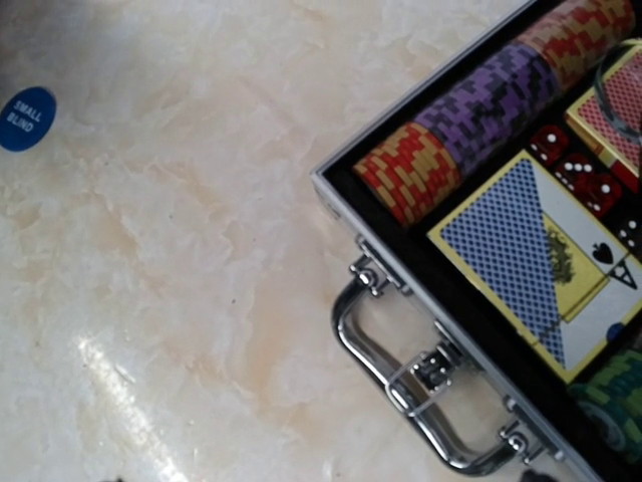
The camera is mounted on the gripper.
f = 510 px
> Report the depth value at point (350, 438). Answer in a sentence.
Relative to the camera, point (350, 438) sits at a depth of 9.0 inches.
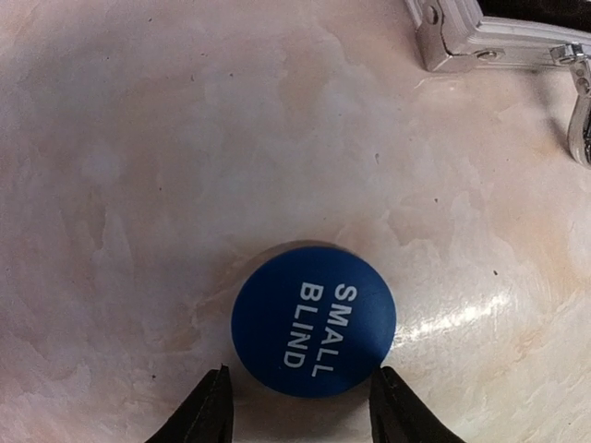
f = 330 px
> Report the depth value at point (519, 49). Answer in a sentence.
Relative to the camera, point (519, 49) sits at a depth of 2.7 inches.
